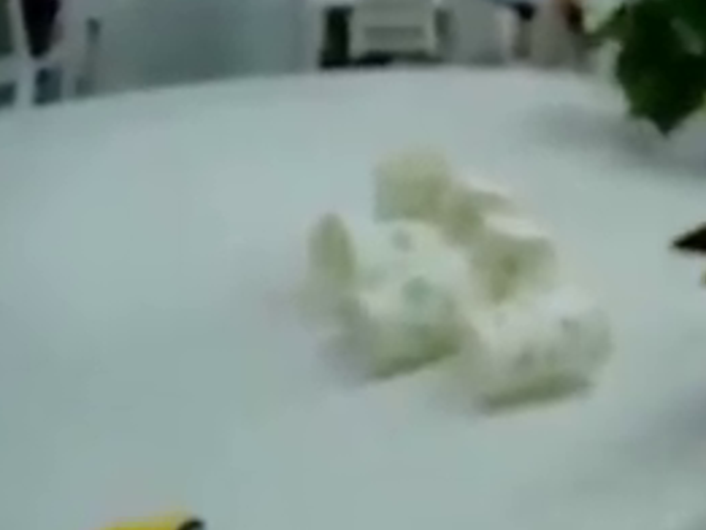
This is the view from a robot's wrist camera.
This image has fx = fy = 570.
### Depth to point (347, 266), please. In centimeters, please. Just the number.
40.5

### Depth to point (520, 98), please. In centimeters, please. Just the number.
108.6

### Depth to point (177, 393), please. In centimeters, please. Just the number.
36.5

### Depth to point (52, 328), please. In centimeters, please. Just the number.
42.0

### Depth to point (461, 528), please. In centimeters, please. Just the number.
27.7

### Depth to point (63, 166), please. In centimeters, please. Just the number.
71.4

